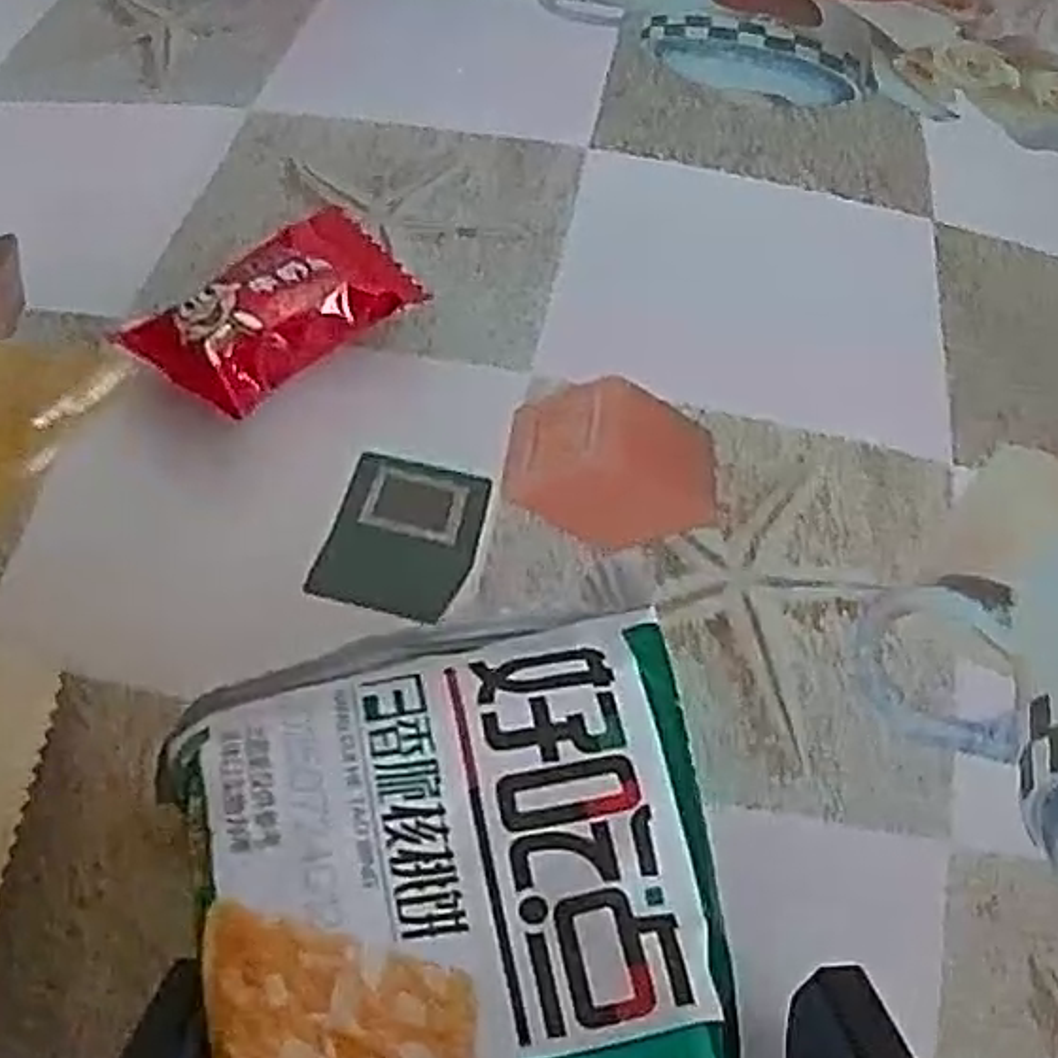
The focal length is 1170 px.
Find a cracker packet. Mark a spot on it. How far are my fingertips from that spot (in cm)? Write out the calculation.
Where the fingertips would meet: pixel (513, 996), depth ≈ 12.9 cm
Cracker packet: pixel (467, 953), depth ≈ 10.5 cm
Forward = object depth − fingertip depth = 10.5 − 12.9 = -2.4 cm
Right of the fingertips ≈ -0.4 cm
Down from the fingertips ≈ -1.1 cm
Total distance = √(forward² + right² + down²) = √((-2.4)² + (-0.4)² + (-1.1)²) = 2.7 cm
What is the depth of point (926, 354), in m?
0.183
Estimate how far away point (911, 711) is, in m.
0.151
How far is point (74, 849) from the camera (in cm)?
13.8
